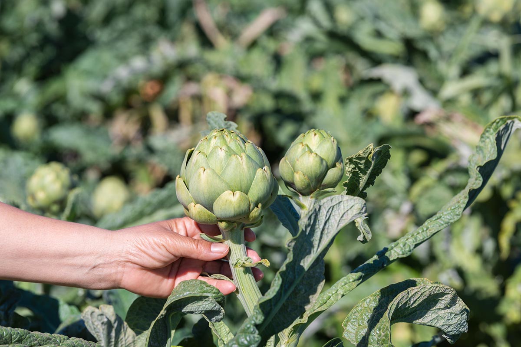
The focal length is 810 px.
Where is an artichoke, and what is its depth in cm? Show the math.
Pixel: (225, 180)
Endpoints: (179, 175), (278, 186)
Apparent span = sqrt((278 - 179)^2 + (186 - 175)^2) = 100 px
Real span: about 9.9 cm
Distance from the camera = focal length * real span / apparent span = 810 * 9.9 / 100 = 80.2 cm
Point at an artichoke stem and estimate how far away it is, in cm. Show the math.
Pixel: (242, 273)
Endpoints: (231, 229), (251, 314)
Apparent span = sqrt((251 - 231)^2 + (314 - 229)^2) = 87 px
Real span: about 9.2 cm
Distance from the camera = focal length * real span / apparent span = 810 * 9.2 / 87 = 85.7 cm
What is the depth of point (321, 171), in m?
0.855
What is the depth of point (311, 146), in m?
0.863
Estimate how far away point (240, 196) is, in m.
0.798
